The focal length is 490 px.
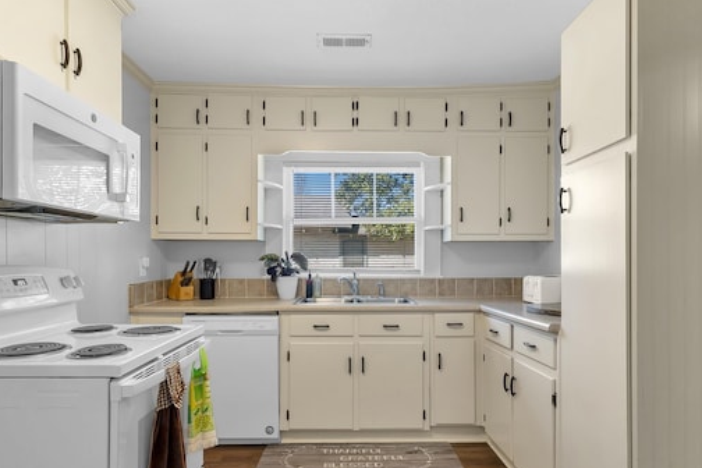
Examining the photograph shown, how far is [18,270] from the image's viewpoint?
1.89m

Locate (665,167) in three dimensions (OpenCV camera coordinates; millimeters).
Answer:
(1014, -212, 1577)

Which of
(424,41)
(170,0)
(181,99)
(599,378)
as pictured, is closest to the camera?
(599,378)

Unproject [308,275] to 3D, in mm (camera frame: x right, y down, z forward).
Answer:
(-332, 323, 3775)

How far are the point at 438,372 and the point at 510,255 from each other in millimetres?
1220

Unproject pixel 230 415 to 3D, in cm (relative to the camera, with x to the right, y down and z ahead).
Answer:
(-78, 118, 311)

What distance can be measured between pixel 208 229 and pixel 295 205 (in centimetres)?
72

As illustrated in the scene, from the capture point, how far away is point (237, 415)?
3.11 meters

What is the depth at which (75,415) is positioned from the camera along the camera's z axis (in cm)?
139

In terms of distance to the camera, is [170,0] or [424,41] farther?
[424,41]

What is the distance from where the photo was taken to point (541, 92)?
363 centimetres

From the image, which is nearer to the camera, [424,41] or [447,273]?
[424,41]

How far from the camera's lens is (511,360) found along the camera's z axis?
2.68 meters

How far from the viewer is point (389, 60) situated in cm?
314

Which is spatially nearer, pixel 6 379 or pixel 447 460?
pixel 6 379

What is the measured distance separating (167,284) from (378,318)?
5.54 ft

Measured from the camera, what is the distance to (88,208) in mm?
1756

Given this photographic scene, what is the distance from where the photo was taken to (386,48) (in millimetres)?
2960

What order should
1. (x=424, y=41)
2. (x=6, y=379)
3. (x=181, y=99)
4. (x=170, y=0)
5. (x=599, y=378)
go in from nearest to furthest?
1. (x=6, y=379)
2. (x=599, y=378)
3. (x=170, y=0)
4. (x=424, y=41)
5. (x=181, y=99)

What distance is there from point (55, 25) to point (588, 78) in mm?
2003

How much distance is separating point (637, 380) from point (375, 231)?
8.20ft

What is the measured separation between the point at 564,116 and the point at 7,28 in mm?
2064

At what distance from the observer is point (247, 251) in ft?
12.5
